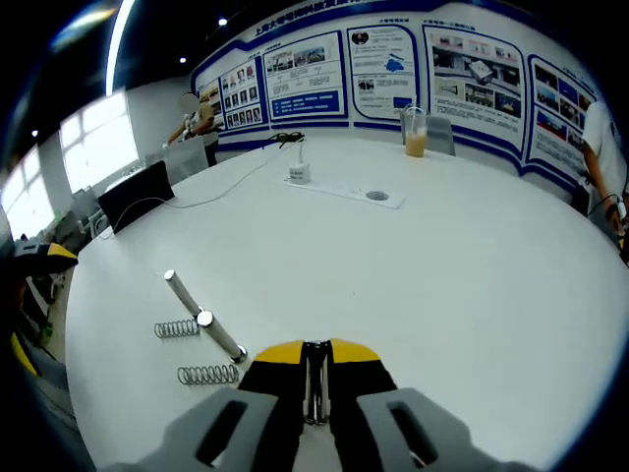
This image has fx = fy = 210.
What distance separates pixel column 203, row 290 from the camera? In meters, please. No need to be exact.
Answer: 0.20
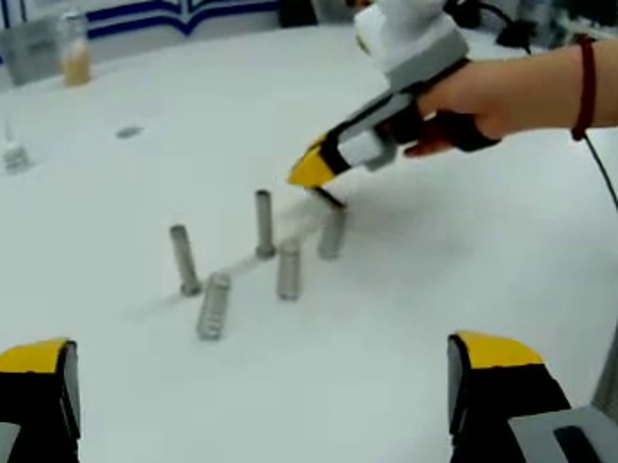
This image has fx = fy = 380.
What distance separates pixel column 18, row 229 from the camera? In meters, please. No need to be exact.
Answer: 0.30
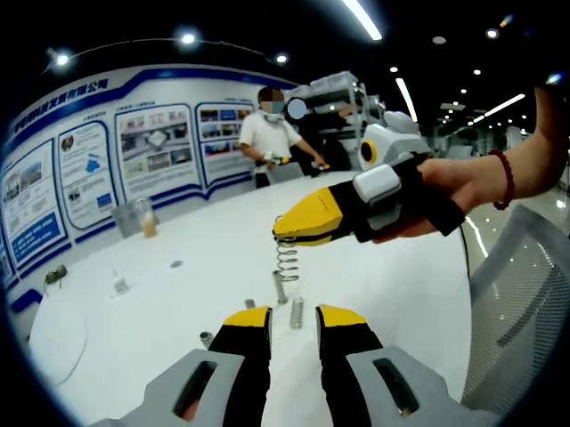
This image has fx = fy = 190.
What distance separates pixel column 435, row 133 from the camera? In meters, please. No need to be exact.
Answer: 4.13
